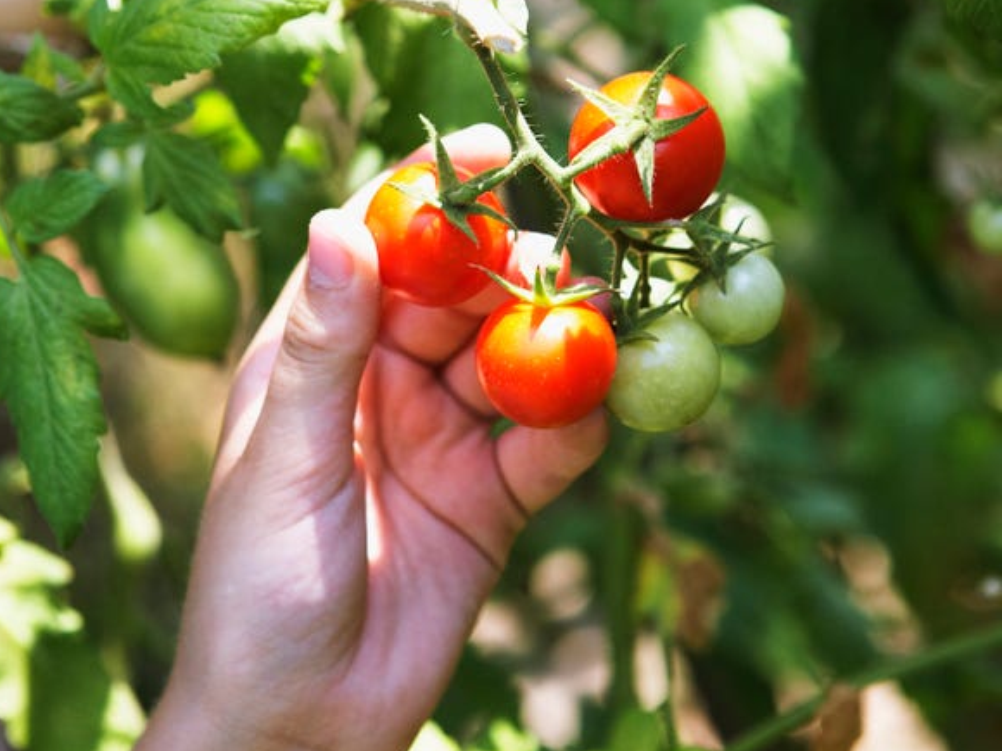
Tell me the distance from the camera to the cluster of tomato at pixel (x=581, y=321).
Answer:
416 millimeters
Hey, how wide's the cluster of tomato at pixel (x=581, y=321)?
Answer:
79 millimeters
which is nearer, the green leaf at pixel (x=35, y=656) or the small red tomato in background at pixel (x=672, y=154)
Answer:
the small red tomato in background
